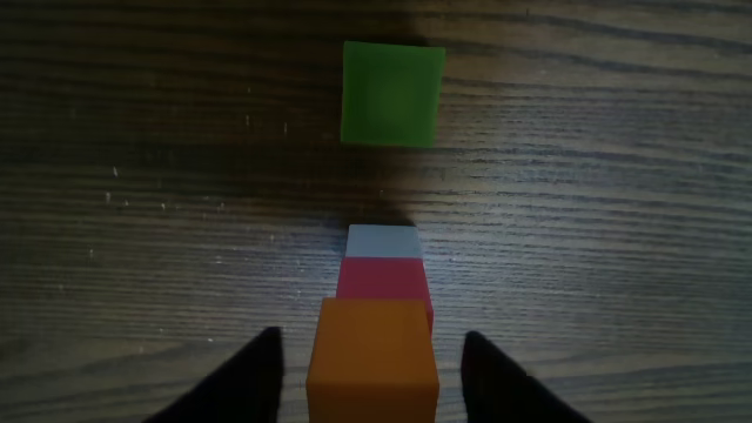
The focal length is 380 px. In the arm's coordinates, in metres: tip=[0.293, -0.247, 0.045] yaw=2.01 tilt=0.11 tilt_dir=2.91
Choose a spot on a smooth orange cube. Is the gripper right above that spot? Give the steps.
Smooth orange cube: pixel (371, 383)
Going straight down, the gripper lands at: (368, 250)
Gap right in the image ≈ 0.001 m
Gap up in the image ≈ 0.012 m (measured parallel to the ground, though from here the point appears below the landing spot)
Image right, in the arm's axes = (cos(yaw), sin(yaw)) = (cos(2.01), sin(2.01)) = (-0.425, 0.905)
Image up, in the arm's axes = (-sin(yaw), cos(yaw)) = (-0.905, -0.425)
Move = gap right * image right + gap up * image up = 0.001 * (-0.425, 0.905) + 0.012 * (-0.905, -0.425) = (-0.011, -0.004) m
New position = tip + move = (0.293, -0.247) + (-0.011, -0.004) = (0.282, -0.251) m
Length of the move = sqrt((-0.011)^2 + (-0.004)^2) = 0.012 m
Lined up (within 0.02 m)? 0.012 < 0.02, so yes
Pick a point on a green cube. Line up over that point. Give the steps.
Green cube: pixel (393, 72)
Going straight down, the gripper lands at: (368, 250)
Gap right in the image ≈ 0.007 m
Gap up in the image ≈ 0.065 m
Image right, in the arm's axes = (cos(yaw), sin(yaw)) = (cos(2.01), sin(2.01)) = (-0.425, 0.905)
Image up, in the arm's axes = (-sin(yaw), cos(yaw)) = (-0.905, -0.425)
Move = gap right * image right + gap up * image up = 0.007 * (-0.425, 0.905) + 0.065 * (-0.905, -0.425) = (-0.062, -0.021) m
New position = tip + move = (0.293, -0.247) + (-0.062, -0.021) = (0.231, -0.268) m
Length of the move = sqrt((-0.062)^2 + (-0.021)^2) = 0.065 m
Lined up already (within 0.02 m)? 0.065 >= 0.02, so no
